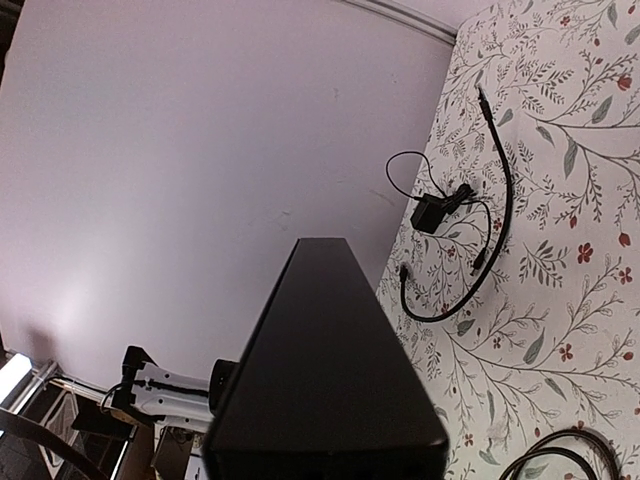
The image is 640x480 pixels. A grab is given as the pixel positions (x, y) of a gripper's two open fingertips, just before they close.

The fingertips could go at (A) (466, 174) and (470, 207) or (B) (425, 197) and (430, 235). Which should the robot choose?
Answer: B

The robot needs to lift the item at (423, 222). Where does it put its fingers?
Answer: [[456, 185], [460, 216]]

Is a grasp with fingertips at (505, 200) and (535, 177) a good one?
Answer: No

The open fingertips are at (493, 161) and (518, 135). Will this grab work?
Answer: Yes

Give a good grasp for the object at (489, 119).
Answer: [[490, 143], [513, 131]]

